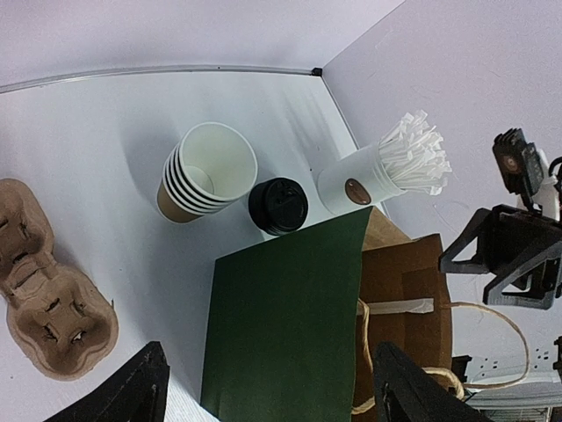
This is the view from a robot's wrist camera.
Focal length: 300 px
- Depth-wise, which is further back, pixel (140, 358) or pixel (272, 338)?
= pixel (272, 338)
- Which is at less depth: pixel (168, 150) or pixel (314, 242)?
= pixel (314, 242)
- How far does the camera sit from pixel (381, 389) (cm)? Digits only.
= 8.2
- Which is at a greater distance from the camera, pixel (509, 332) or pixel (80, 288)?
= pixel (509, 332)
- Can you measure pixel (140, 358) to pixel (168, 150) (cm)? Digits only.
= 38.5
